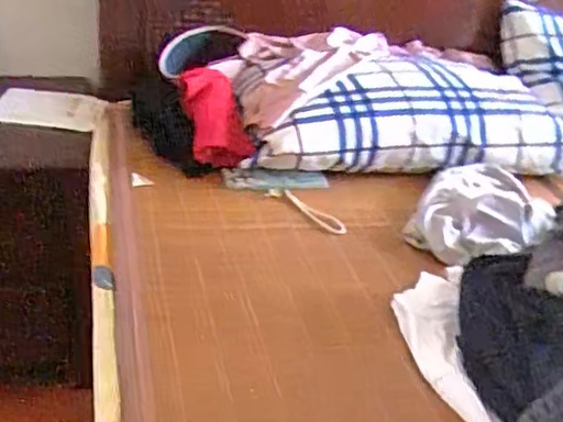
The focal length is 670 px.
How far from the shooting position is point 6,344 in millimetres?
1051

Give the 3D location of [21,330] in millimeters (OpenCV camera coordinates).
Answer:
(-407, 187, 1029)

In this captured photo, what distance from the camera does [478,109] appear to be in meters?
1.123

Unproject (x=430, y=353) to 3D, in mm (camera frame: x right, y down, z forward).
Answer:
(160, 153, 732)

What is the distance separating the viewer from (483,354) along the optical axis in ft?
2.392

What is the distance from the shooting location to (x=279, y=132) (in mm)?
1011

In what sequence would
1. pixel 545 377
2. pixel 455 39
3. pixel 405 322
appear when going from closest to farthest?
pixel 545 377 < pixel 405 322 < pixel 455 39

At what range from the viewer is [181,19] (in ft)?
4.018

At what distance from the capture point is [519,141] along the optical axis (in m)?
1.126

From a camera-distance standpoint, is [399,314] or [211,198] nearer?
[399,314]

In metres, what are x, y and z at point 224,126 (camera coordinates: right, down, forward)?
(-0.095, -0.142, 1.121)

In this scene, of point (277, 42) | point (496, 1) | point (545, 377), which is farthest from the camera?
point (496, 1)

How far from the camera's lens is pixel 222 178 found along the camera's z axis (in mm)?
1035

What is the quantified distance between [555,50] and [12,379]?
117.4 centimetres

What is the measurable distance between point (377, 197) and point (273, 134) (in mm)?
195

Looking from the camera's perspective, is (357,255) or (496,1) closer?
(357,255)

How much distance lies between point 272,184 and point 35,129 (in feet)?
1.397

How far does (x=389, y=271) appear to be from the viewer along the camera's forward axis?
2.952 ft

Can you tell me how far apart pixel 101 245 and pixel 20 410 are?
366 mm

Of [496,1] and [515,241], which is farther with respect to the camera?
[496,1]

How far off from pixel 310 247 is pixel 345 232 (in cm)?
7.3

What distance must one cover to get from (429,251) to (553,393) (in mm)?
360

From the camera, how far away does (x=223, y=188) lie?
3.358 feet
